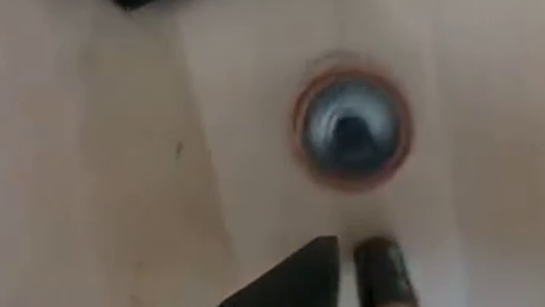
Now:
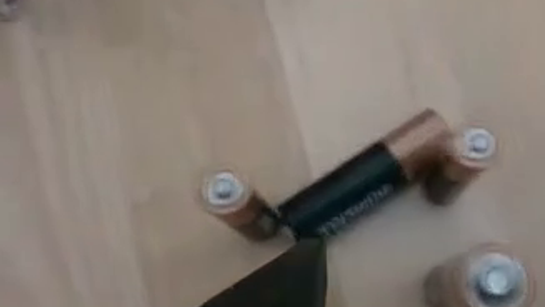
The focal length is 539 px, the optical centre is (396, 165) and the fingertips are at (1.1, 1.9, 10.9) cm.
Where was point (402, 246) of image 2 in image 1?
[280, 22]
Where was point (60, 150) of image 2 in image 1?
out of view
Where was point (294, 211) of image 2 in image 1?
out of view
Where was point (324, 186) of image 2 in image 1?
out of view
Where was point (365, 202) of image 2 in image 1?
out of view
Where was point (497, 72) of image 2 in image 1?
out of view
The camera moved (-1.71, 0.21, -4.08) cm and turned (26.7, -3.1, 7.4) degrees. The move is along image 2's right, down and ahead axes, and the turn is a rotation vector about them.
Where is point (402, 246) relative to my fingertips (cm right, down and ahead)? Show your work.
Match in image 1: (280, 22)
Lens distortion: small
Without the rotation = (280, 22) rotated by (-26.7, 3.1, -7.4) degrees = (310, 292)
Disparity in x = 310 − 402 = -92 px
Pixels from centre = 310 − 396 = -86 px
Depth = (focal length × move right − pixels from centre × move ahead) ÷ disparity = (539 × (-1.71) − (-86) × (-4.08)) ÷ (-92) = (-921.69 − 350.88) ÷ (-92) = -1272.57 ÷ (-92) = 13.8 cm
Right of the camera = (x − centre x) × depth ÷ focal length = (402 − 396) × 13.8 ÷ 539 = 0.2 cm
Down from the camera = (y − centre y) × depth ÷ focal length = (246 − 165) × 13.8 ÷ 539 = 2.1 cm
From the fingertips = (right, down, depth) − fingertips = (0.2, 2.1, 13.8) − (1.1, 1.9, 10.9) = (-0.9, 0.2, 2.9) cm
Between the fingers? no
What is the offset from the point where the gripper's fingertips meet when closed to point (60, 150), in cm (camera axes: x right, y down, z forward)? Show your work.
Match in image 1: out of view, so can't triangulate
Estimated depth ≈ 13.8 cm
Right of the camera = (x − centre x) × depth ÷ focal length = (60 − 396) × 13.8 ÷ 539 = -8.6 cm
Down from the camera = (y − centre y) × depth ÷ focal length = (150 − 165) × 13.8 ÷ 539 = -0.4 cm
From the fingertips = (right, down, depth) − fingertips = (-8.6, -0.4, 13.8) − (1.1, 1.9, 10.9) = (-9.7, -2.3, 2.9) cm
Between the fingers? no
